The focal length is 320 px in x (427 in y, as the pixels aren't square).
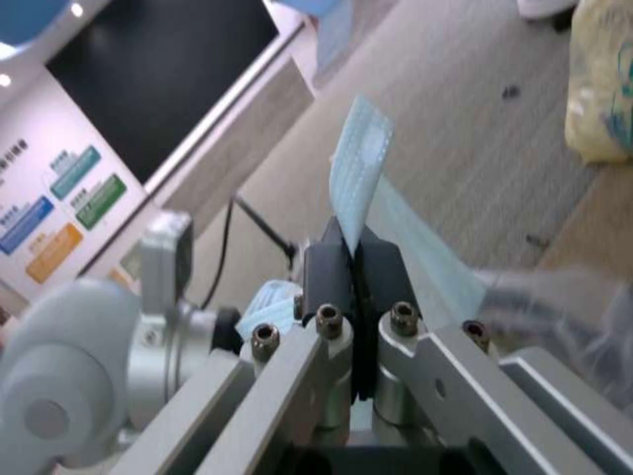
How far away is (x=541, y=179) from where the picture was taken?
759mm

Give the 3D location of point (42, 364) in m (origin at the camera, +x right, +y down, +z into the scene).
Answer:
(-0.166, 0.057, 0.193)

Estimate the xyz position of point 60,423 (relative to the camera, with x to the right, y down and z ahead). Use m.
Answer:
(-0.159, 0.086, 0.198)

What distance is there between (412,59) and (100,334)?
71.87 inches

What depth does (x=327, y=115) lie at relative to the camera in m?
2.094

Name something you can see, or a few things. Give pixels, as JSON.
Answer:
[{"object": "mask", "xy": [359, 164]}]

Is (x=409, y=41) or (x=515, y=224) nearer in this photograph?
(x=515, y=224)

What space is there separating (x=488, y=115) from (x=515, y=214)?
1.290 ft

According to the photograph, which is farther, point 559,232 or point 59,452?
point 559,232

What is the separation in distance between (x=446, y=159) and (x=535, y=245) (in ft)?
1.370

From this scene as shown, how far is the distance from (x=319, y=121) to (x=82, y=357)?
79.92 inches

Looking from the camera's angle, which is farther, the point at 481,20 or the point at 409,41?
the point at 409,41

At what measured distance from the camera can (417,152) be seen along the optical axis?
3.846 feet

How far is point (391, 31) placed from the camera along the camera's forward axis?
7.560 feet

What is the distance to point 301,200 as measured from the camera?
155.5cm

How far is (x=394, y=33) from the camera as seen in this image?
222.4 centimetres

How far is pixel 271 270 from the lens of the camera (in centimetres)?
132.7

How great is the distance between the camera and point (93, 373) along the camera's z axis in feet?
0.673
